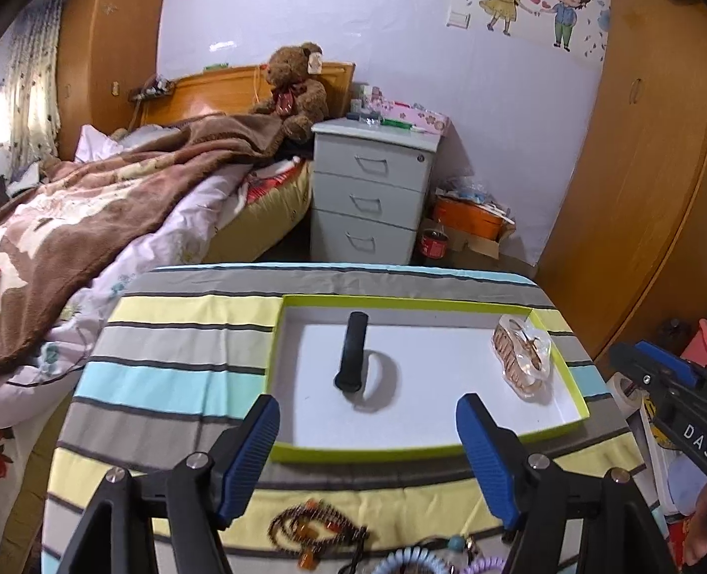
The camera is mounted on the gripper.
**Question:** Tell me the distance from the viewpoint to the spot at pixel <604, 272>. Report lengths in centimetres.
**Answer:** About 68.8 centimetres.

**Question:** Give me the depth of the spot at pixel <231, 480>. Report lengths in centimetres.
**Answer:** About 6.3 centimetres.

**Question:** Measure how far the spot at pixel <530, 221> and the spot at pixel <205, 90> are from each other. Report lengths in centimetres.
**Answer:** About 184.3 centimetres.

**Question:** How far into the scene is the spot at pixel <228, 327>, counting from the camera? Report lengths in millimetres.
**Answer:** About 289 millimetres.

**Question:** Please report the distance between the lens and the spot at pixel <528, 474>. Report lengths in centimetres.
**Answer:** About 6.1 centimetres.

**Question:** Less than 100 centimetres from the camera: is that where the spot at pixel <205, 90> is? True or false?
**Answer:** False.

